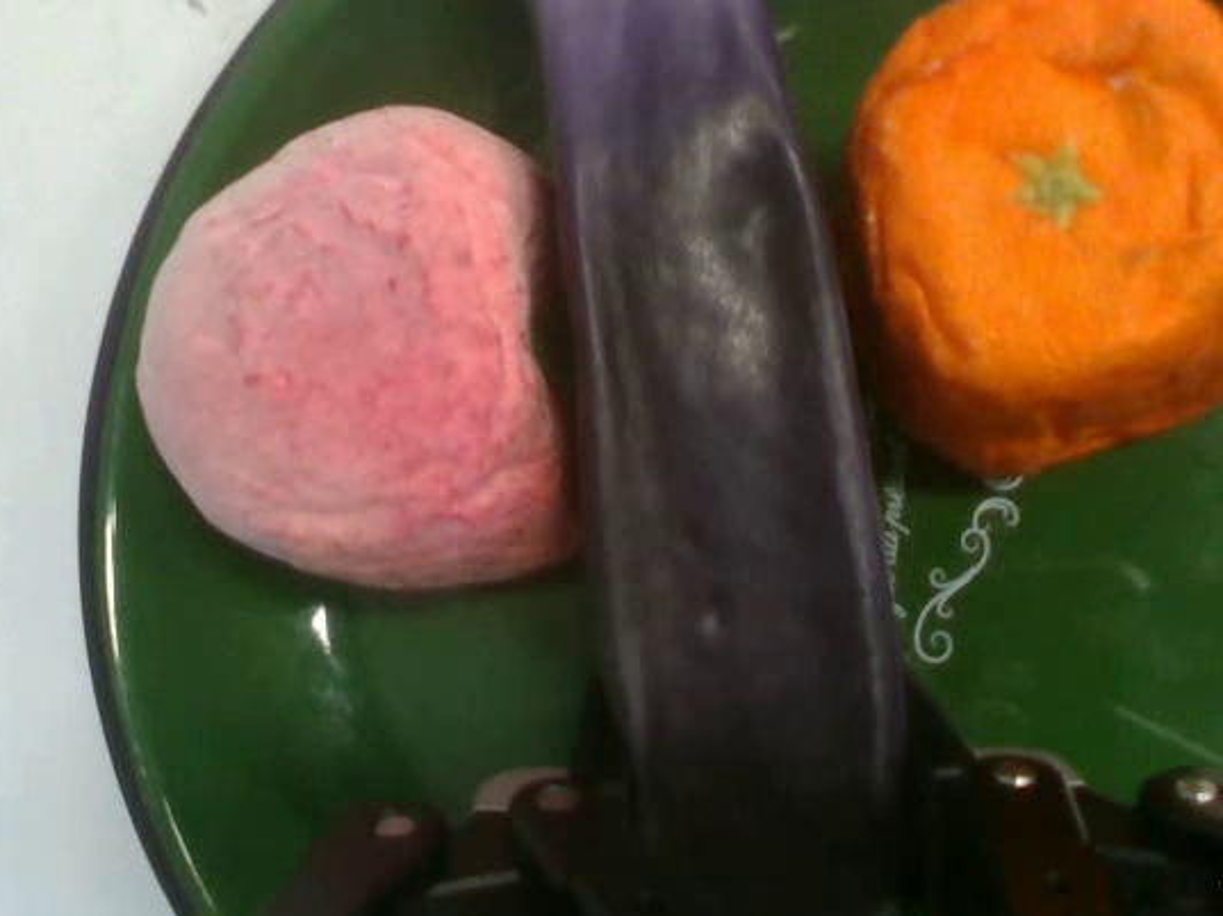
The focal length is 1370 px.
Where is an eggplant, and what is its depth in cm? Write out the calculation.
Position in the image: (745, 607)
Edges: (582, 472), (865, 438)
Apparent span = √((865 - 582)² + (472 - 438)²) = 285 px
Physical span ≈ 3.3 cm
Distance from the camera = focal length × physical span / apparent span = 1370 × 3.3 / 285 = 15.9 cm
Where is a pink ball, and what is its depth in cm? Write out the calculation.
Position in the image: (345, 395)
Edges: (329, 126), (367, 583)
Apparent span = √((367 - 329)² + (583 - 126)²) = 459 px
Physical span ≈ 6.4 cm
Distance from the camera = focal length × physical span / apparent span = 1370 × 6.4 / 459 = 19.1 cm
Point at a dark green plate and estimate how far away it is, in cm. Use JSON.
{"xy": [274, 693], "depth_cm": 23.2}
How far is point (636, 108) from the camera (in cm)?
16.5
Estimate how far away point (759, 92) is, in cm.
16.3
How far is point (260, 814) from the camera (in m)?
0.22
